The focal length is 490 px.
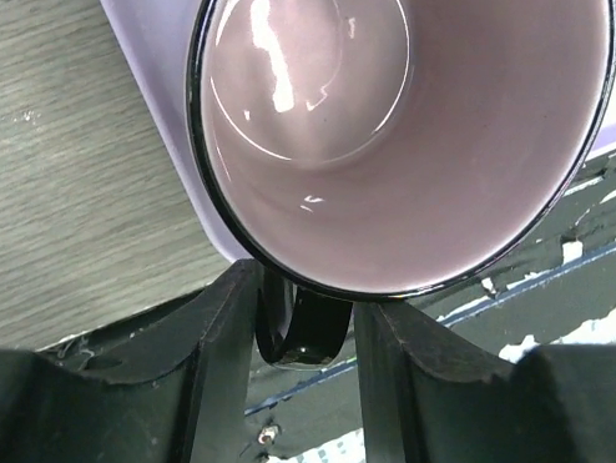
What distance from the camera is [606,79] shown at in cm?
10.4

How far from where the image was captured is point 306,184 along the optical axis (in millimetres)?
157

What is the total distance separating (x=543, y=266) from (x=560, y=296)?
0.02m

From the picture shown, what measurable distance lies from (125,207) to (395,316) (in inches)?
4.49

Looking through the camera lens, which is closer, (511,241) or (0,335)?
(511,241)

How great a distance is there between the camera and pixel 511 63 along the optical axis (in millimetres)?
123

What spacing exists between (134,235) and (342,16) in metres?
0.10

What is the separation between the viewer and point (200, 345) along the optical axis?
8.3 cm

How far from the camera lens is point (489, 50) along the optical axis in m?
0.13

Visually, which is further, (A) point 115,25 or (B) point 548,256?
(B) point 548,256

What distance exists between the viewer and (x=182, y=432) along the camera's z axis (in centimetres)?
6.5

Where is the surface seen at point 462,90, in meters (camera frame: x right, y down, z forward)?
(0.045, -0.041, 0.141)

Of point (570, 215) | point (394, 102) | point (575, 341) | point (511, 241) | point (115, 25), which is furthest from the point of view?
point (575, 341)

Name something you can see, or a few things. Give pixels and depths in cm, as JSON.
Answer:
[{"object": "translucent purple cup", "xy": [409, 102], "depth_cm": 16.2}]

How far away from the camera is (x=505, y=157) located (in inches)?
4.88

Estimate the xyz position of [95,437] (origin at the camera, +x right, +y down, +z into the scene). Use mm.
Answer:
(-20, 19, 46)

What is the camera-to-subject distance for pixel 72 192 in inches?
6.57

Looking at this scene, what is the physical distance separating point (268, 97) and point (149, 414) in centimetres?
12.2
